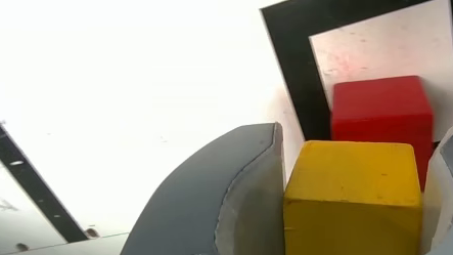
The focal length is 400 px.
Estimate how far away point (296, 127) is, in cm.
21.1
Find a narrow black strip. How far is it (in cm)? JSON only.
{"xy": [6, 158], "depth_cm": 24.7}
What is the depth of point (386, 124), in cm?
15.8
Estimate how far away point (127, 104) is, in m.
0.215
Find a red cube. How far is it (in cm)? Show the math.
Location: (382, 113)
Opposite edges: (331, 133), (433, 133)
Size in pixels = 433 - 331 = 102 px
Actual size: about 4.0 cm
Distance from the camera = focal length * actual size / size in pixels = 400 * 4.0 / 102 = 15.7 cm
